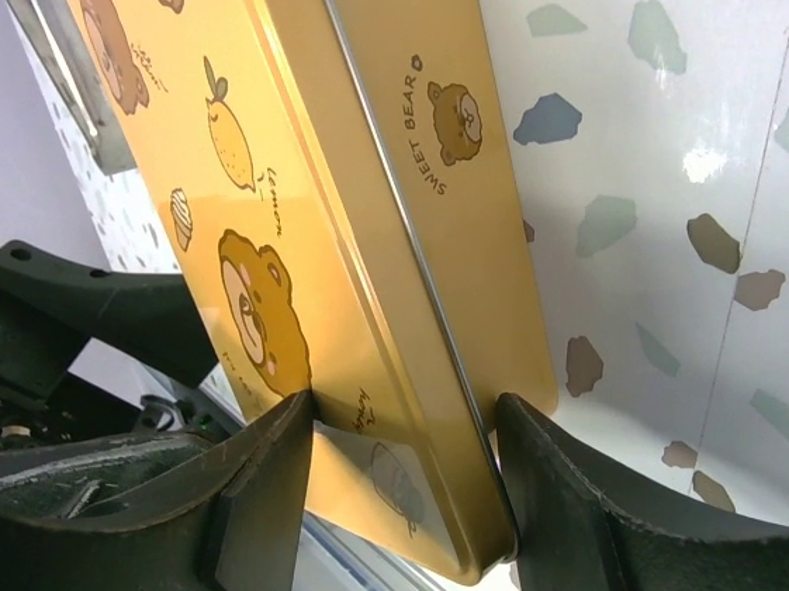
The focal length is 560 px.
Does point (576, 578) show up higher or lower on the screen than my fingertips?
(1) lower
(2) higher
1

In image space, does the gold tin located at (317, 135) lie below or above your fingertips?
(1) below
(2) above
2

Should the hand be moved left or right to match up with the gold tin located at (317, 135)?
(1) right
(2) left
2

